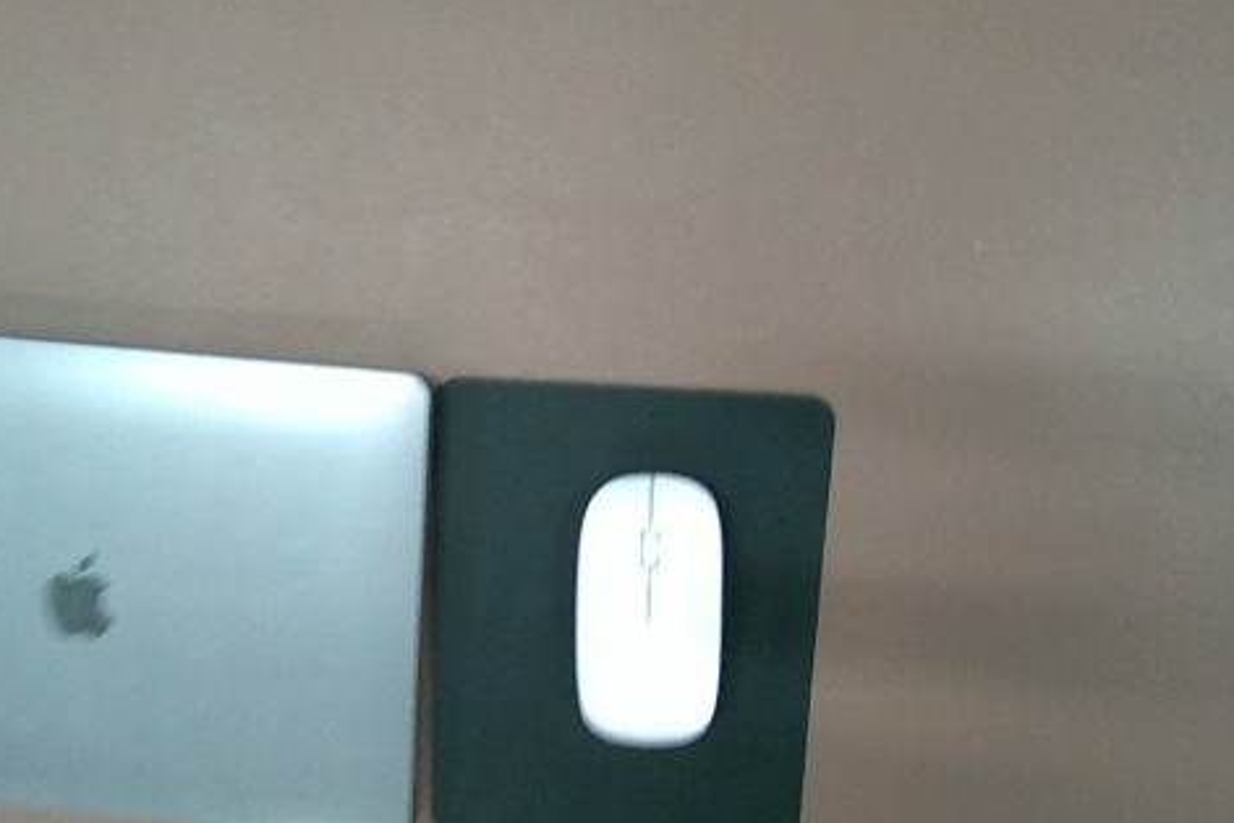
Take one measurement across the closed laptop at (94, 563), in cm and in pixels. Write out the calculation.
Physical size ≈ 21.0 cm
Endpoints: (73, 808), (113, 349)
Apparent size = √((113 - 73)² + (808 - 349)²) = 461 px
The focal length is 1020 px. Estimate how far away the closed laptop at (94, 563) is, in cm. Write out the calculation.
Depth = focal length × physical size / apparent size = 1020 × 21.0 / 461 = 46.5 cm
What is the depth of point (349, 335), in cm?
41.6
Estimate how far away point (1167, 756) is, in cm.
42.6
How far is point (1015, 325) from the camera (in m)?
0.40
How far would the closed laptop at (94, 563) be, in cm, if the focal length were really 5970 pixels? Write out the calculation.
Depth = focal length × physical size / apparent size = 5970 × 21.0 / 461 = 272.0 cm
